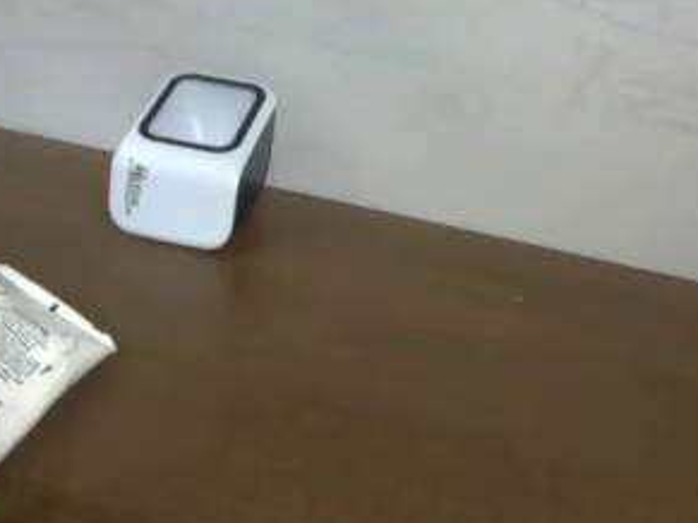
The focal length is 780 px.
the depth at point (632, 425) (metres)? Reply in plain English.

Along the camera's viewing axis, point (632, 425) is 0.421 m out.

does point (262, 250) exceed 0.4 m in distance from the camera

yes

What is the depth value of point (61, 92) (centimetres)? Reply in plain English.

Point (61, 92) lies at roughly 67.1 cm from the camera.

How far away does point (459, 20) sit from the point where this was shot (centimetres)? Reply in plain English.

The z-distance from the camera to point (459, 20) is 56.4 cm.

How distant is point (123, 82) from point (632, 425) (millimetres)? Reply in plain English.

The distance separating point (632, 425) and point (123, 82) is roughly 476 mm.

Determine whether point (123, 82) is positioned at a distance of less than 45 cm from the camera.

no

